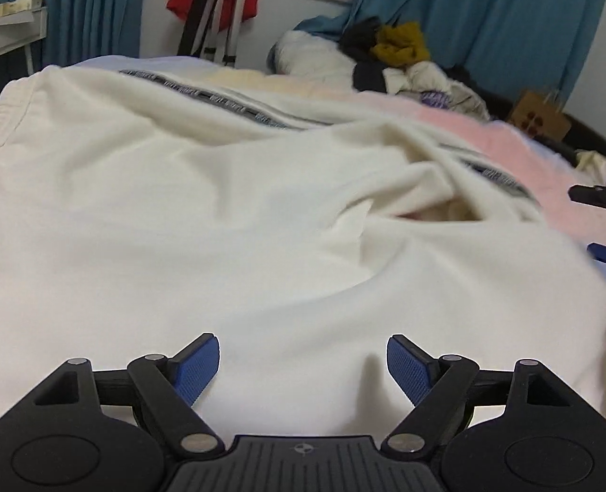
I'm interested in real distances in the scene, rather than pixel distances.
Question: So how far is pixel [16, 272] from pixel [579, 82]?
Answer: 256 centimeters

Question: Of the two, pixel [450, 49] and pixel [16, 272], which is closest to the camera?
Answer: pixel [16, 272]

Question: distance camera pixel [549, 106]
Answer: 137 centimeters

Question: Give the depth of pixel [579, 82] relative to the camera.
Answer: 151 centimeters

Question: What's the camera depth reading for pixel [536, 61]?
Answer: 150 centimeters

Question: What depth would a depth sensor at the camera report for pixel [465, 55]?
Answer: 154 centimeters

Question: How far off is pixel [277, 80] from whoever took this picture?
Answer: 52 centimeters

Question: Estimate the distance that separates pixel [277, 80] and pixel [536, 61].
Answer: 190 centimeters

